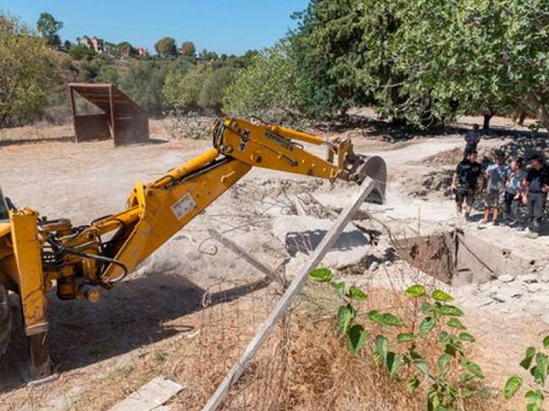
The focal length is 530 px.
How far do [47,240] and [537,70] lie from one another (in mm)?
7412

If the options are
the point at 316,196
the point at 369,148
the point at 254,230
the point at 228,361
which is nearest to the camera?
the point at 228,361

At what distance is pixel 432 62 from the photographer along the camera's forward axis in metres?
9.23

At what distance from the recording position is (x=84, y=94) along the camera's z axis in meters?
19.2

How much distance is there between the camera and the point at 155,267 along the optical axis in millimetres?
6784

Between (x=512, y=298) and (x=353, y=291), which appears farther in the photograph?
(x=512, y=298)

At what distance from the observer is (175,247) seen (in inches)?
281

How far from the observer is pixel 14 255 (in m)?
4.17

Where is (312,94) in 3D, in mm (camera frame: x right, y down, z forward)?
(1596, -4660, 22241)

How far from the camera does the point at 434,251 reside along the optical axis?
8.24 meters

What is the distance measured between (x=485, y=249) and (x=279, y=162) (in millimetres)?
4712

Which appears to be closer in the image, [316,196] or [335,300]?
[335,300]

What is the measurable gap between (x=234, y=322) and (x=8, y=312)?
6.60 ft

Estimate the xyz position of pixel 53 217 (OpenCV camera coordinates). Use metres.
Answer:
(-3.96, 0.21, 9.38)

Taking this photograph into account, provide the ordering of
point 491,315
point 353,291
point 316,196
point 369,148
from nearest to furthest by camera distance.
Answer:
point 353,291
point 491,315
point 316,196
point 369,148

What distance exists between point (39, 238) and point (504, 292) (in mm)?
5329

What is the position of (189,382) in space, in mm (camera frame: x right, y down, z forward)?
(-612, 1279, 3813)

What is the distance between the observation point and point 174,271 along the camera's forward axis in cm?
681

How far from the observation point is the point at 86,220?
30.2ft

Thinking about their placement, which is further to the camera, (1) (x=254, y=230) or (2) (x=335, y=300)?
(1) (x=254, y=230)

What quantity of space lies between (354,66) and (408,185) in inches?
349

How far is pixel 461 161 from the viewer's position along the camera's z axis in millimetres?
10229

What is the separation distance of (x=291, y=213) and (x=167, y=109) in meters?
29.4
